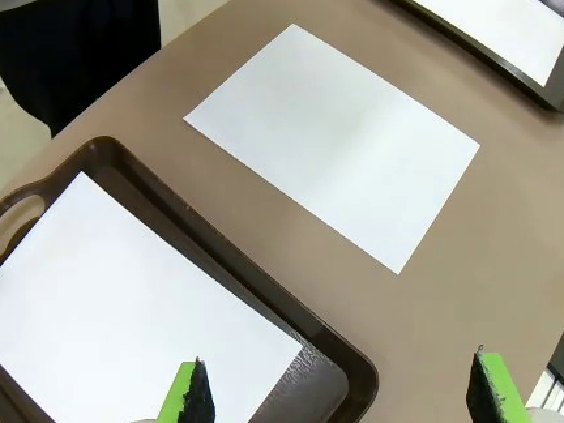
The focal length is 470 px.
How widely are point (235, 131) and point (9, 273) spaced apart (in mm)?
296

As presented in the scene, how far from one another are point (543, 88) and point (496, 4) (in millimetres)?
174

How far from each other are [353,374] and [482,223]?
0.767 ft

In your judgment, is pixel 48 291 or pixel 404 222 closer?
pixel 48 291

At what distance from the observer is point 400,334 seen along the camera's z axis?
1.489 feet

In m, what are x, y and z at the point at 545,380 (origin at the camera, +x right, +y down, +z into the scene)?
(0.377, 0.247, 0.579)

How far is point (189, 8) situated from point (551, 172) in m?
1.627

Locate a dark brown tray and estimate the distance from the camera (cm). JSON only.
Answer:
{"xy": [323, 381], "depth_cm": 42.5}

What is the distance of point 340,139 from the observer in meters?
0.539

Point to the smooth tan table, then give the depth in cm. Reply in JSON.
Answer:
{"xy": [500, 257], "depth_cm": 49.6}

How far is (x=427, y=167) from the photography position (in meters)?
0.533

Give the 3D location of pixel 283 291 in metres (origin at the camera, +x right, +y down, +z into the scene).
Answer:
(0.001, 0.075, 0.437)

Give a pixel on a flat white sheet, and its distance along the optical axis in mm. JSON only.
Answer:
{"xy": [120, 320], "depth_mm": 433}

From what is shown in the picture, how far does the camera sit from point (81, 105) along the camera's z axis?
81.6cm

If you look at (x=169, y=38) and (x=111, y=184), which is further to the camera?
(x=169, y=38)

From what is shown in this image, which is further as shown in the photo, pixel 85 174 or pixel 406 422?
pixel 85 174

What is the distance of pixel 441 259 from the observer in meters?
0.490

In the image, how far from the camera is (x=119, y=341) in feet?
1.393

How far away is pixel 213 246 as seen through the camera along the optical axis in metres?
0.458

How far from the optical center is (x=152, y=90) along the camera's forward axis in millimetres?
546

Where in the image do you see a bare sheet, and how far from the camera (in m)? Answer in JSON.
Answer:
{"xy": [337, 144], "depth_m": 0.536}
